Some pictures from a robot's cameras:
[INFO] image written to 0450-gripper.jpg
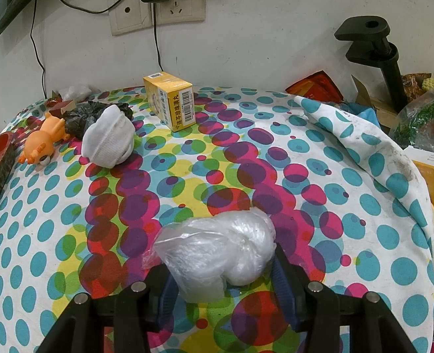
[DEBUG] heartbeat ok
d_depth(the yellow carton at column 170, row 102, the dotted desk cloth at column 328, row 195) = 0.04m.
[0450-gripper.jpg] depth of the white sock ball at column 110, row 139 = 0.16m.
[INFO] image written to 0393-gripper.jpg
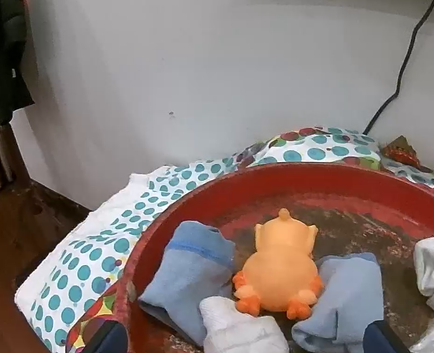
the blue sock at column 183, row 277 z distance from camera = 0.17m.
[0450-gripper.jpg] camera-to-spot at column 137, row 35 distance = 0.27m.
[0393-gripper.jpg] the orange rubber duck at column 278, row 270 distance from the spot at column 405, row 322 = 0.11m.
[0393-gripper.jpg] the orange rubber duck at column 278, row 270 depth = 0.17m.
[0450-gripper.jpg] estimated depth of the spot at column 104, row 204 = 0.16m.
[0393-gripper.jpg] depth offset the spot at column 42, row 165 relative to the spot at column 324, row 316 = 1.35m.
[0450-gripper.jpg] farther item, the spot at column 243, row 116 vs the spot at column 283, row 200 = The spot at column 243, row 116.
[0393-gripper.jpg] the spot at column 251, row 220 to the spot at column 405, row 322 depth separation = 0.12m.
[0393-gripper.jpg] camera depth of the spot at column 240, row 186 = 0.30m.
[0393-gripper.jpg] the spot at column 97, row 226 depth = 0.55m.
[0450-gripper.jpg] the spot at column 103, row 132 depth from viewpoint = 0.16m.
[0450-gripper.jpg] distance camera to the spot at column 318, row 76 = 0.25m.
